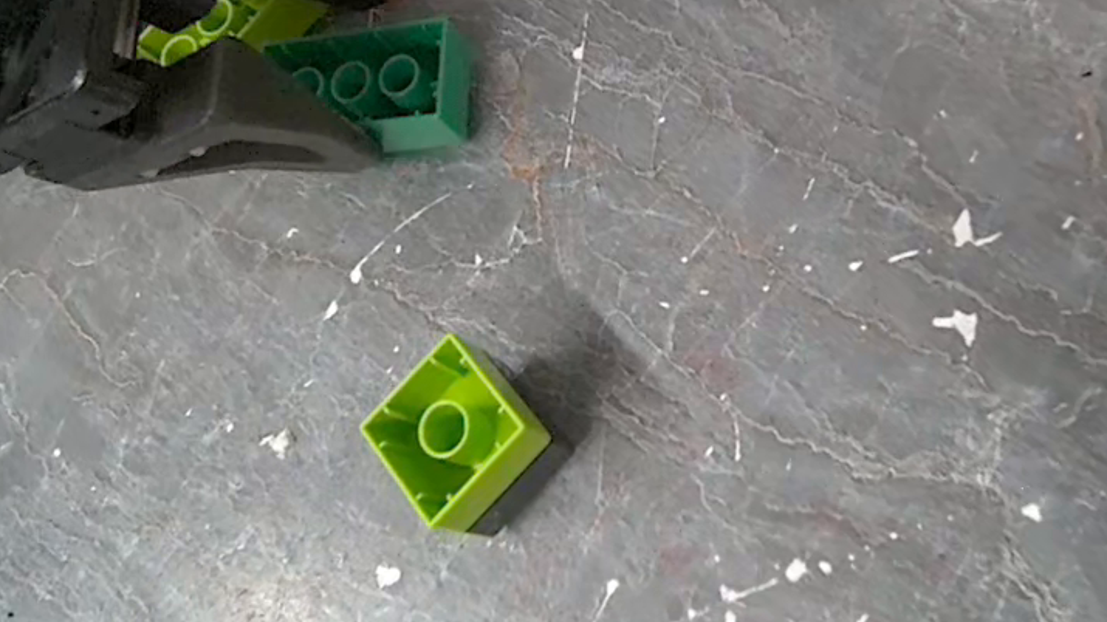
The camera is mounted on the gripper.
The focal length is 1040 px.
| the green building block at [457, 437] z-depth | 0.273 m. |
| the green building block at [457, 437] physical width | 0.036 m. |
